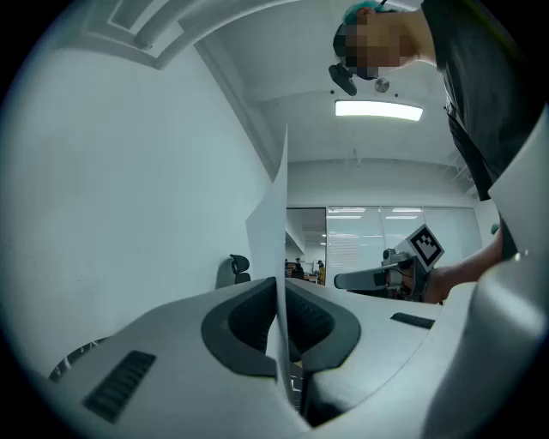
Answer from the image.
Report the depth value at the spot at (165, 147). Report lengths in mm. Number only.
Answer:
593
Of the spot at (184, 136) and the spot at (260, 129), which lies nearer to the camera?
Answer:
spot at (184, 136)
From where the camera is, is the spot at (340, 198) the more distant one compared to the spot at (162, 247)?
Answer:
yes
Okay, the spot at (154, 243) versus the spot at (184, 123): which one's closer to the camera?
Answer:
spot at (154, 243)
